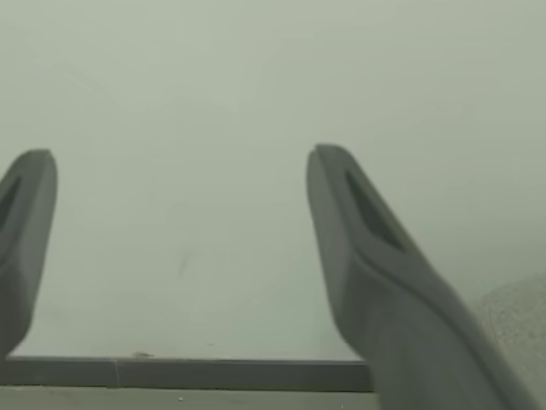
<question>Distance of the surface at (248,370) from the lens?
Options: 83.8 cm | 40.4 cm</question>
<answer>83.8 cm</answer>
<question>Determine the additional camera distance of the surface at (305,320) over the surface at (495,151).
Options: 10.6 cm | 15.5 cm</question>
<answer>10.6 cm</answer>
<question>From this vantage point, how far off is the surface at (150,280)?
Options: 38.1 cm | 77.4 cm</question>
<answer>77.4 cm</answer>
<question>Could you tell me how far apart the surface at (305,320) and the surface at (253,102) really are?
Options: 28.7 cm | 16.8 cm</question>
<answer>28.7 cm</answer>
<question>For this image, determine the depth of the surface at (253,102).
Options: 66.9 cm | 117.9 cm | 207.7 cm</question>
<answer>66.9 cm</answer>
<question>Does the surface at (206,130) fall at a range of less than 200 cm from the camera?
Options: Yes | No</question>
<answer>Yes</answer>
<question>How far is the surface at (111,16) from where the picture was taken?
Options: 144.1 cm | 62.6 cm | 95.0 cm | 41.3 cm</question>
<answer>62.6 cm</answer>
